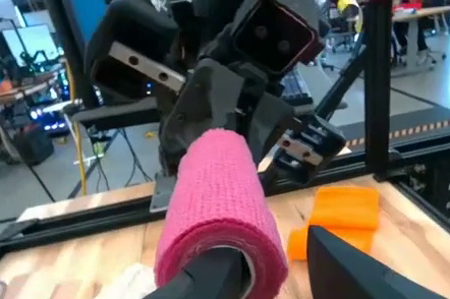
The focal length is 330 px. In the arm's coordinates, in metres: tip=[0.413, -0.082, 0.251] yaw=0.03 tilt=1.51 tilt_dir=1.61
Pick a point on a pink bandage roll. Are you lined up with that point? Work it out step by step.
Pink bandage roll: at (219, 220)
Spot straight below the gripper: (277, 243)
Offset right in the picture ≈ -0.015 m
Offset up in the picture ≈ -0.009 m (measured parallel to the ground, though from here the point appears above the landing spot)
Picture right, in the arm's axes = (cos(yaw), sin(yaw)) = (cos(0.03), sin(0.03)) = (1.000, 0.030)
Picture up, in the arm's axes = (-sin(yaw), cos(yaw)) = (-0.030, 1.000)
Move = offset right * picture right + offset up * picture up = -0.015 * (1.000, 0.030) + (-0.009) * (-0.030, 1.000) = (-0.015, -0.009) m
Target = tip + move = (0.413, -0.082) + (-0.015, -0.009) = (0.398, -0.091) m
Length of the move = sqrt((-0.015)^2 + (-0.009)^2) = 0.017 m
Lined up (within 0.02 m)? 0.017 < 0.02, so yes
